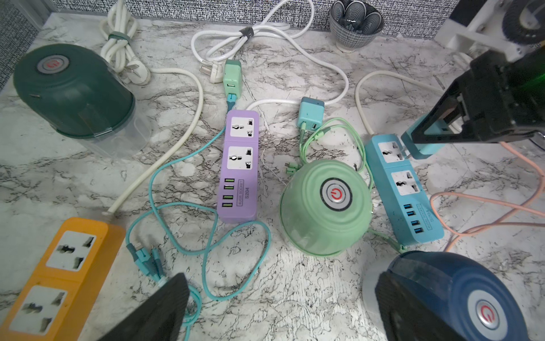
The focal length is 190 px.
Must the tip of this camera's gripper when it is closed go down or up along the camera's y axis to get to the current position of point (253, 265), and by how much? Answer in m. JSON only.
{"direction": "down", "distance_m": 0.055}

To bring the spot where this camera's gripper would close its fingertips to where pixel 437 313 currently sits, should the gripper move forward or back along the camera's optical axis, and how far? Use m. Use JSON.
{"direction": "forward", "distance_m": 0.045}

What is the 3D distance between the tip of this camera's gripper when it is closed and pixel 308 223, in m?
0.07

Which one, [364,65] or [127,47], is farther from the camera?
[364,65]

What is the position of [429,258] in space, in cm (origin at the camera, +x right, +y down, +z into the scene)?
(13.3, 7.0, 16.7)

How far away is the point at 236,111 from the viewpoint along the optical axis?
0.28 metres

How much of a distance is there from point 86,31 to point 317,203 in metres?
0.51

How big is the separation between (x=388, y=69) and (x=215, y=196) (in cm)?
43.0

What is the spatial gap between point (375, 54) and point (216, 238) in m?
0.48

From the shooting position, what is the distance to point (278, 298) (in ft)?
0.74

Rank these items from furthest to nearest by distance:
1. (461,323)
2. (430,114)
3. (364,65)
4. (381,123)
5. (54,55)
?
(364,65) > (381,123) > (430,114) > (54,55) > (461,323)

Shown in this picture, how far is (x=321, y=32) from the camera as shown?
434 millimetres

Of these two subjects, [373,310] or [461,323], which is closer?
[461,323]

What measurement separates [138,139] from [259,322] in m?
0.27

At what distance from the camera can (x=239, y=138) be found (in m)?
0.27

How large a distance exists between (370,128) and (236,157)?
23.9 centimetres

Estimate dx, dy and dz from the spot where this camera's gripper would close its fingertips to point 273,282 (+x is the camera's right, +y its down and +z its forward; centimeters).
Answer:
(-0.6, 7.2, 13.6)

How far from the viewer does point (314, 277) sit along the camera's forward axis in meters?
0.24

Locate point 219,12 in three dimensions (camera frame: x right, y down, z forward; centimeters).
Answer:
(-12.9, -33.1, 41.7)

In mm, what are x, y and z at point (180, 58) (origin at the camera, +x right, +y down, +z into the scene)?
(-183, -200, 354)

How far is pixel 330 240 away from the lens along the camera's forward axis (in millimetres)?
158

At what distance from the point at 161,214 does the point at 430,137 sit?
367mm

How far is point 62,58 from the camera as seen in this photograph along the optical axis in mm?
191

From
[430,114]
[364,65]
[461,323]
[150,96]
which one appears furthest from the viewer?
[364,65]

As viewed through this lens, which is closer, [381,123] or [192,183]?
[192,183]

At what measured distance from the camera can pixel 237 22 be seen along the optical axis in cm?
42.9

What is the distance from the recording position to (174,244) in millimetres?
231
